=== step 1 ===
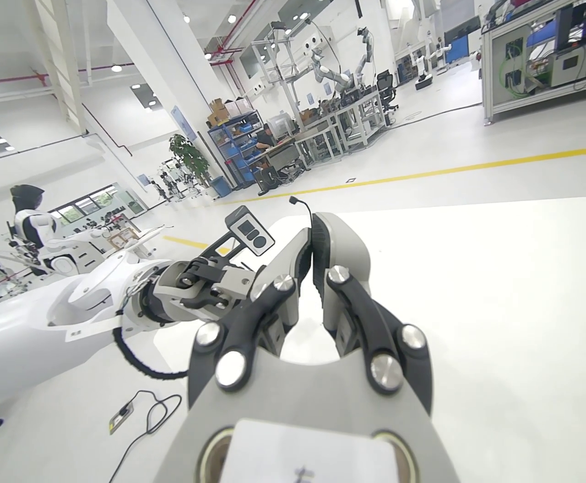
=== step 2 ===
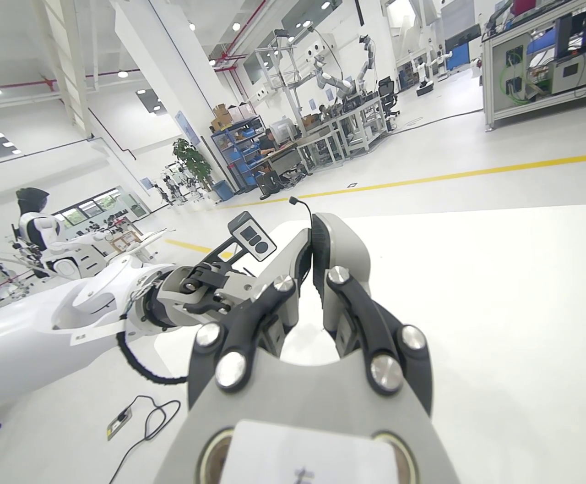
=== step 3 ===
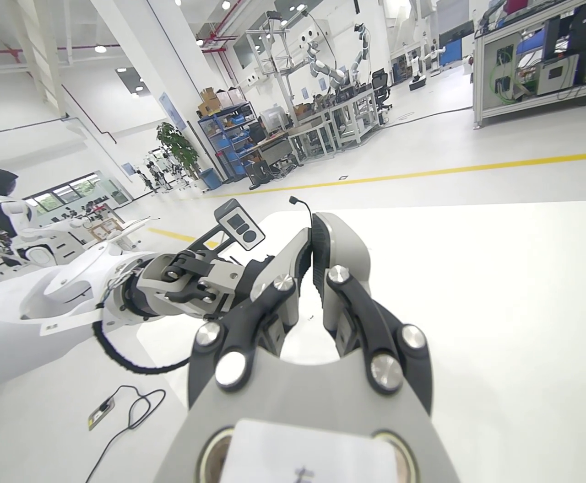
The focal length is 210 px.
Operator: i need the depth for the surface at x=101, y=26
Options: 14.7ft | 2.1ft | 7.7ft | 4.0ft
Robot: 14.7ft
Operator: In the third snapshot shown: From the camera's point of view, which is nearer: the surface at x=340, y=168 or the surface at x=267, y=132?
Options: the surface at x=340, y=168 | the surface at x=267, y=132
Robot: the surface at x=340, y=168
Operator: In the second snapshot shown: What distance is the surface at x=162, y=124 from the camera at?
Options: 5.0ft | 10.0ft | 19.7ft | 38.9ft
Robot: 19.7ft
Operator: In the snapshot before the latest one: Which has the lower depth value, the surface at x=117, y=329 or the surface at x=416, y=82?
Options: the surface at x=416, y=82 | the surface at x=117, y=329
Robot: the surface at x=117, y=329
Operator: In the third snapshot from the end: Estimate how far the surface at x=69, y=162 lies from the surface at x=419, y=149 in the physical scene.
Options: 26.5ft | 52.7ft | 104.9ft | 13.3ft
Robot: 26.5ft
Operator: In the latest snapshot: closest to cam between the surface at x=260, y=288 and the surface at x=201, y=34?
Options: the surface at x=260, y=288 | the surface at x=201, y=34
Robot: the surface at x=260, y=288
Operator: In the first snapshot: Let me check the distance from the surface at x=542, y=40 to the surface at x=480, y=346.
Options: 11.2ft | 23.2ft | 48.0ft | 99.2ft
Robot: 11.2ft
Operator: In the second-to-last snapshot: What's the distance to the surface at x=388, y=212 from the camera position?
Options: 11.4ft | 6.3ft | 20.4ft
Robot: 6.3ft
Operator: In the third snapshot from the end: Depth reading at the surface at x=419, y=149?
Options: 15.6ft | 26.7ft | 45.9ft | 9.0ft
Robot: 9.0ft
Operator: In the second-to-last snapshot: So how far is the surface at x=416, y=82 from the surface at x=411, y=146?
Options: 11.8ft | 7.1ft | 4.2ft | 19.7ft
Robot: 11.8ft
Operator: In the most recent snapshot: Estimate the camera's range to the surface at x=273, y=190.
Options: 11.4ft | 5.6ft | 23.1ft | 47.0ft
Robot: 11.4ft
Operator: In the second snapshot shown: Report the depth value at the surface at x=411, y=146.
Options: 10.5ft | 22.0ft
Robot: 10.5ft
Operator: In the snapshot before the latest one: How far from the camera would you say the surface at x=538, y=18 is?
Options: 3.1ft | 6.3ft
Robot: 6.3ft
